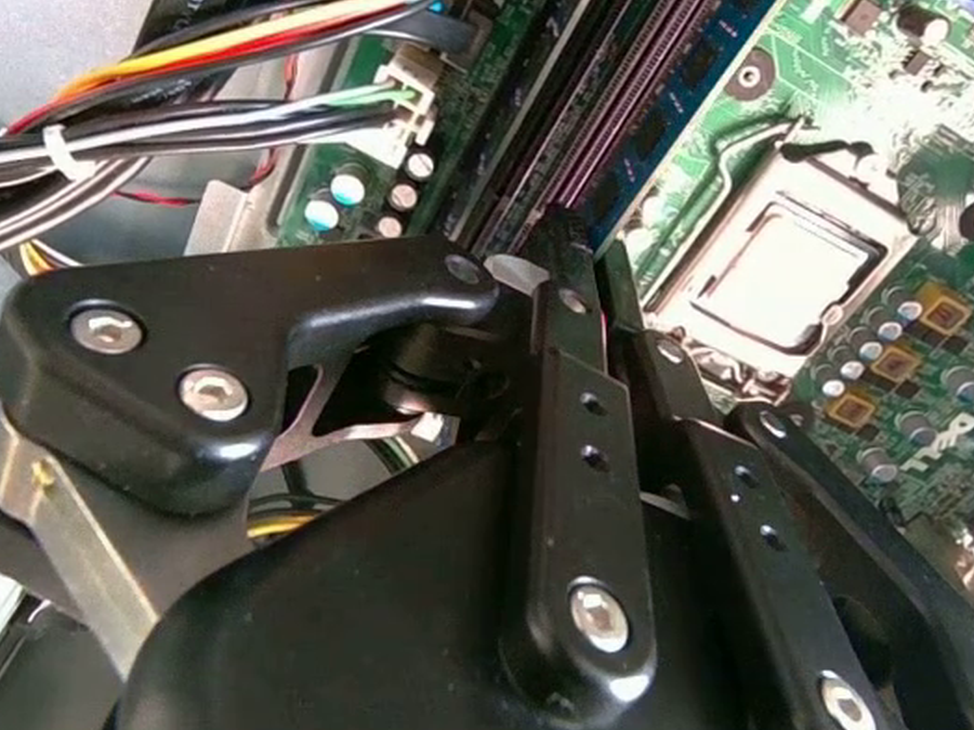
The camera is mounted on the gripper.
Please work out how wide the processor socket at (809,242) is. Report lengths in m. Leave out the unit.
0.055
Distance of the processor socket at (809,242) from the lens (m)? Leave out the unit.
0.182
